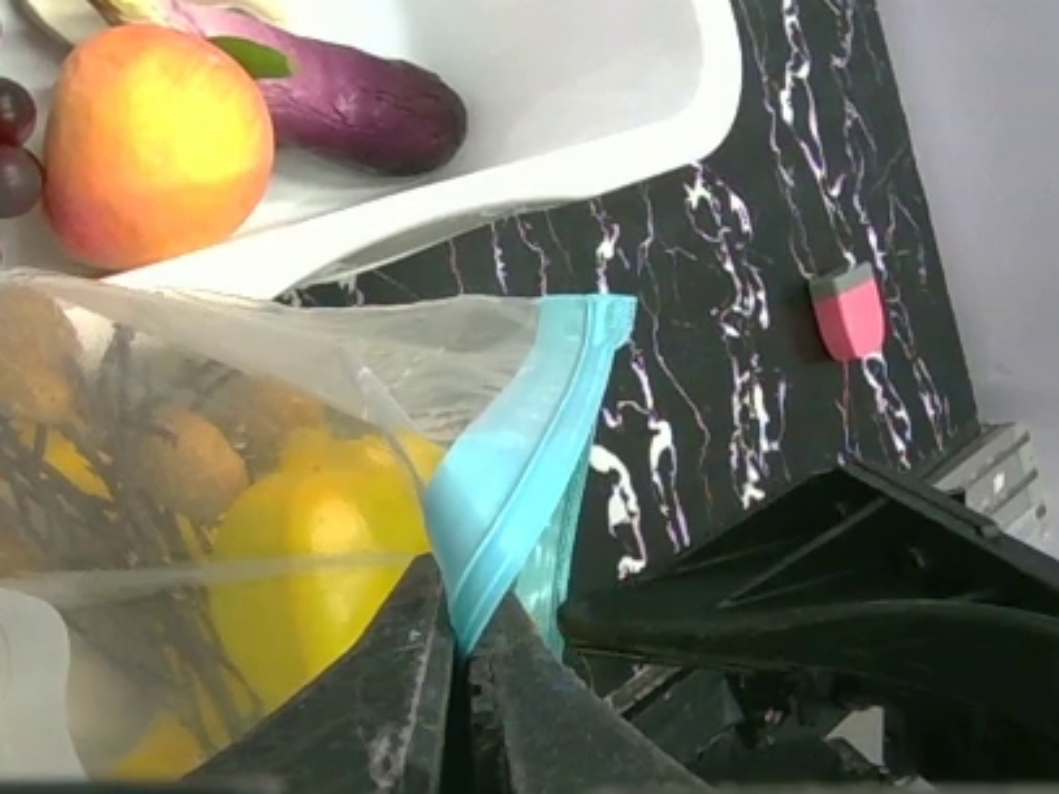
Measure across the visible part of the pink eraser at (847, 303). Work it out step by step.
True span ≈ 5.2 cm
Edge pixels: (837, 273), (864, 355)
Span in the image = √((864 − 837)² + (355 − 273)²) = 86 px
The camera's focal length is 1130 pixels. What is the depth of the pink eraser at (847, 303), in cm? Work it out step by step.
Depth = focal length × true span / span in the image = 1130 × 5.2 / 86 = 68.3 cm
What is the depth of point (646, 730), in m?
0.543
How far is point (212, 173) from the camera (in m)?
0.335
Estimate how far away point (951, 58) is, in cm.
77.2
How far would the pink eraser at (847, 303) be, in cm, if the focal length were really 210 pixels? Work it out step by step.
Depth = focal length × true span / span in the image = 210 × 5.2 / 86 = 12.7 cm
